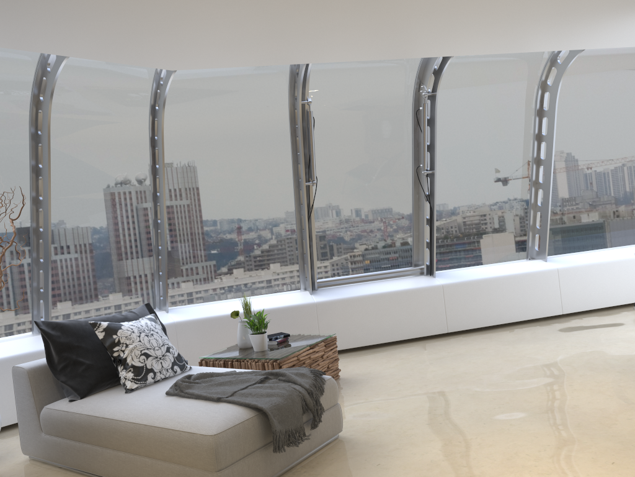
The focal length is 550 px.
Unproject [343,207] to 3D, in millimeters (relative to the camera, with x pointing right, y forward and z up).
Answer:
(313, 6529, 372)

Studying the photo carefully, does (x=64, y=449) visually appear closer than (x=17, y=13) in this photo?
No

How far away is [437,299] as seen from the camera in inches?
255

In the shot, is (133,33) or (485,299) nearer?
(133,33)

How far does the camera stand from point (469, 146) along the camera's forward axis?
669 centimetres

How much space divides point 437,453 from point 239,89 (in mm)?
4113

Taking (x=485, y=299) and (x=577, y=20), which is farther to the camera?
(x=485, y=299)

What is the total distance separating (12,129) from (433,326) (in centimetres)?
481

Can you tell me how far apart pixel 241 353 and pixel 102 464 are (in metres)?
1.63

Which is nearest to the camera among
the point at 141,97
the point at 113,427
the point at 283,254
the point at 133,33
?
the point at 113,427

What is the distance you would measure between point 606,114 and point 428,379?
14.6 feet

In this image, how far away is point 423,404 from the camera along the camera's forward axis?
4.19 m

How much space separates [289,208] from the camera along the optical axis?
20.9 feet

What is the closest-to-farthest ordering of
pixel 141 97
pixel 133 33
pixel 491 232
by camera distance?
pixel 133 33, pixel 141 97, pixel 491 232

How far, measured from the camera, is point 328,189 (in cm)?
643

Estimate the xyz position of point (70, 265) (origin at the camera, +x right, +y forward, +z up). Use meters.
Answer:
(-2.48, 5.51, -0.27)

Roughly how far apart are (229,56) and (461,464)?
3.45 meters

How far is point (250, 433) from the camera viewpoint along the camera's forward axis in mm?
3002

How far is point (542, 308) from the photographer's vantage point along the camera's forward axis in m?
6.75

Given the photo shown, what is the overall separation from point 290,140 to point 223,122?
76 cm

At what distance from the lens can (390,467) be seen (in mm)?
3148

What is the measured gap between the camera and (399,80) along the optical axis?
617 cm

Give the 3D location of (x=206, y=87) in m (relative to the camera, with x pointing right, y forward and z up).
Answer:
(-1.16, 5.71, 1.56)
